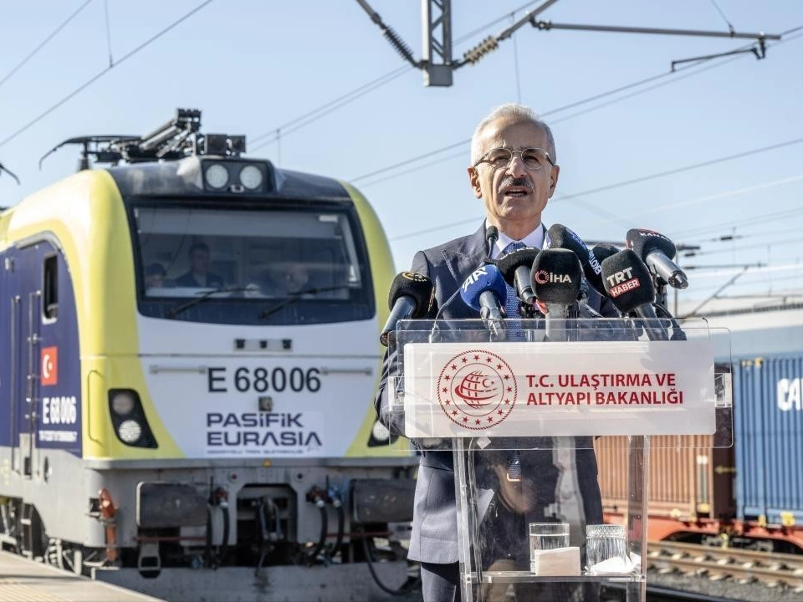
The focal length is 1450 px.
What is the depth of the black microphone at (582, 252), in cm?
281.1
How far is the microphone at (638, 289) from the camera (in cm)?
256.8
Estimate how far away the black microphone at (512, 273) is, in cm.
264.1
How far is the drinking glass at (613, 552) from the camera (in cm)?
259.0
